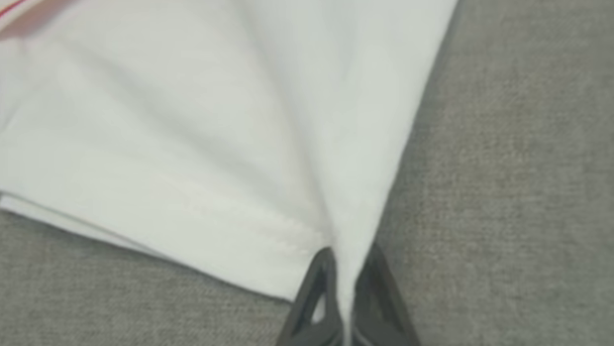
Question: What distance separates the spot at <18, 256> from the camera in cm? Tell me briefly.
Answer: I'd say 12.8 cm.

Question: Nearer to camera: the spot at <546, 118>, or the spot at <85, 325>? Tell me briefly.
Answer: The spot at <546, 118>, by the look of it.

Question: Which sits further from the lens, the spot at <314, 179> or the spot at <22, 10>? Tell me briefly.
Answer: the spot at <22, 10>

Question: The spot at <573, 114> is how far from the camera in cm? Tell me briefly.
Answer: It's 9.0 cm away.

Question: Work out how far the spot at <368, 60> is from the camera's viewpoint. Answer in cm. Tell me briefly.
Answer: 10.2 cm, roughly.

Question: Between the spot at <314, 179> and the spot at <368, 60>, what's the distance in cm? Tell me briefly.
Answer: About 2.8 cm.

